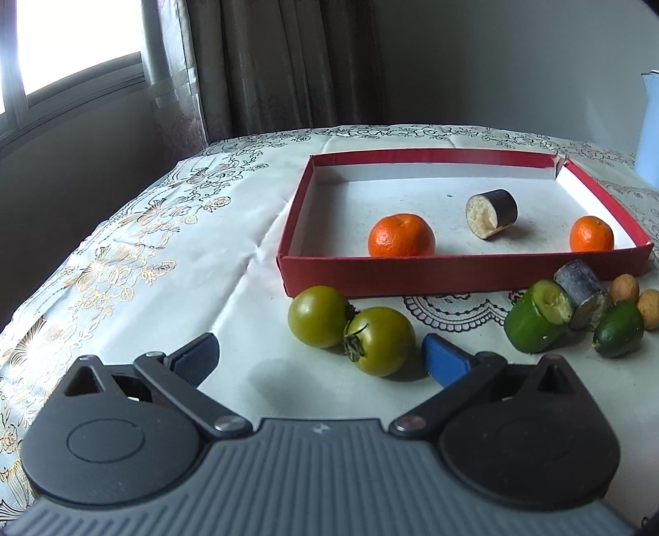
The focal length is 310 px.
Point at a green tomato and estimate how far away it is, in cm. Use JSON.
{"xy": [378, 339], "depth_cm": 13.4}
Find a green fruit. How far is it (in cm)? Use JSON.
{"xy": [536, 320], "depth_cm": 12.7}
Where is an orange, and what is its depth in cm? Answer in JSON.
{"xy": [399, 235], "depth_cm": 18.3}
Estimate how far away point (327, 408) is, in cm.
13.5
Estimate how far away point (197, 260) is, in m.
0.251
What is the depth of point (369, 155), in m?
0.314
